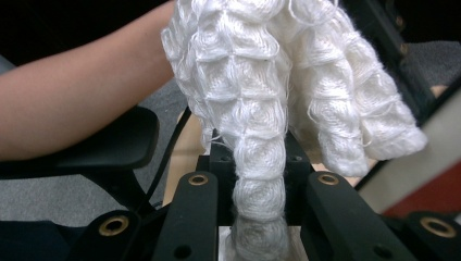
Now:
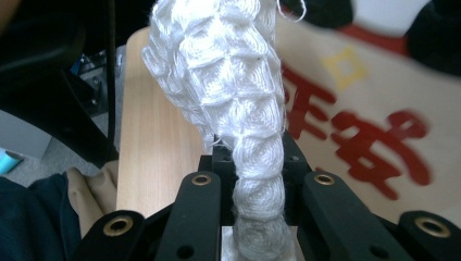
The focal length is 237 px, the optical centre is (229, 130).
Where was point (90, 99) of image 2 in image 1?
hidden
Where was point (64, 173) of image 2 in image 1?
hidden
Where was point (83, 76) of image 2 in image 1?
hidden
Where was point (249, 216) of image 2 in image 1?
moved
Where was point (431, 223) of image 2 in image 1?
on the gripper
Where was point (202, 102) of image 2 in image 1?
moved
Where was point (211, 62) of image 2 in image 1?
moved
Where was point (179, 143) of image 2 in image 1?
hidden
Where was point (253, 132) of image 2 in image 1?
moved
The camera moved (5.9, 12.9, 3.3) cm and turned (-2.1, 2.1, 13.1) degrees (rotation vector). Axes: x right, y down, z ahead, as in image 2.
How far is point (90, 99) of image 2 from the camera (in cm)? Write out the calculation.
In image 1: hidden, so can't triangulate
Estimated depth ~ 130.5 cm
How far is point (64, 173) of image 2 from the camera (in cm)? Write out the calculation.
In image 1: hidden, so can't triangulate
Estimated depth ~ 32.6 cm
